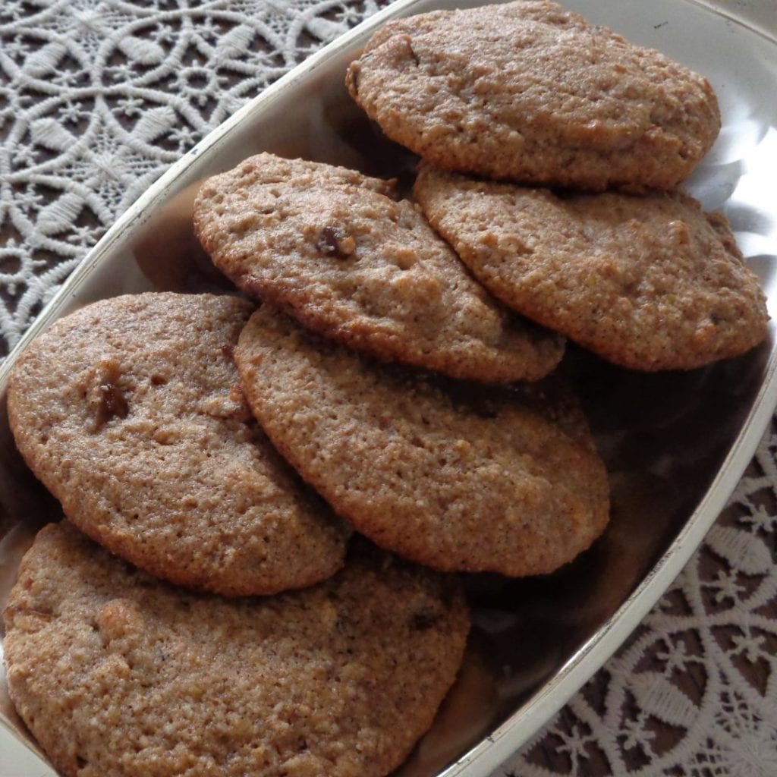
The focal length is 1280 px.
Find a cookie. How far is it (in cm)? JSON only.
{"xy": [424, 454], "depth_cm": 23.0}
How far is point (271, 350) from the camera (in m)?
0.238
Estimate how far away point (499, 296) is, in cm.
23.7
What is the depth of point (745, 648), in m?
0.273
